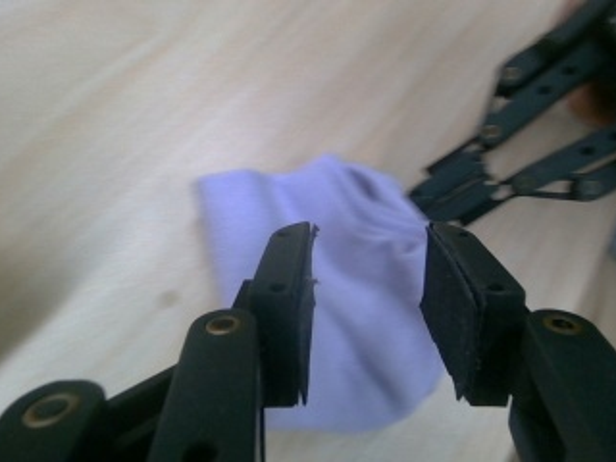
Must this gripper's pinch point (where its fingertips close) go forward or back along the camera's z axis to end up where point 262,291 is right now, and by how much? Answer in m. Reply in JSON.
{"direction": "back", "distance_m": 0.039}

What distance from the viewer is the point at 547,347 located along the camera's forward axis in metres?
0.06

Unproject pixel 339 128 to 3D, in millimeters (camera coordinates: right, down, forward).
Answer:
(15, -47, 190)

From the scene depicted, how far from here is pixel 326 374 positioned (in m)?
0.16

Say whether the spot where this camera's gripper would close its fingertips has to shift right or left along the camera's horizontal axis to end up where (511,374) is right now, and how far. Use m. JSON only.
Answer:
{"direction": "right", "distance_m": 0.020}

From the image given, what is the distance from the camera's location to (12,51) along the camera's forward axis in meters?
0.16

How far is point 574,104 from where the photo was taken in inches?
6.93

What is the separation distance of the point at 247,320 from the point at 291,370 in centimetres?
1.2

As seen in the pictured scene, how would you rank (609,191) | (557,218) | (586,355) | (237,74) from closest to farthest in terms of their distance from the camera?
1. (586,355)
2. (609,191)
3. (237,74)
4. (557,218)

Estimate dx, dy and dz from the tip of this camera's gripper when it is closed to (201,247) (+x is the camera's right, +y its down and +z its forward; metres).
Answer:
(-0.056, -0.001, 0.049)

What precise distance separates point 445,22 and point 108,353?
224mm

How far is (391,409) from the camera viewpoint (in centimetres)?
15.9

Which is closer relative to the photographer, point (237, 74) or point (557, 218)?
point (237, 74)

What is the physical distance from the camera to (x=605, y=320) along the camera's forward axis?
278 mm

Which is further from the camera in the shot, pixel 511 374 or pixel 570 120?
pixel 570 120

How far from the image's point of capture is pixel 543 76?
0.15 metres

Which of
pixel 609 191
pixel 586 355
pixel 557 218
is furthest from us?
pixel 557 218

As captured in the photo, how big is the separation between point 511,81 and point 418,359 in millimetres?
113

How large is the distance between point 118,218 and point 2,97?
0.06 m

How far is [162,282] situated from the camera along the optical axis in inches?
6.10

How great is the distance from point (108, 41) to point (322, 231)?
115 millimetres

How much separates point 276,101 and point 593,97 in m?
0.13

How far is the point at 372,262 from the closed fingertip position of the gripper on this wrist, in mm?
49

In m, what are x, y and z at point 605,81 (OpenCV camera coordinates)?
(0.112, -0.056, 0.150)

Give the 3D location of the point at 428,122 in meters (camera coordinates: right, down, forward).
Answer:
(0.060, -0.054, 0.204)

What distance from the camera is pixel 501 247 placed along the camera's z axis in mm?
199

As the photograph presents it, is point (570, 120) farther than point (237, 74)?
Yes
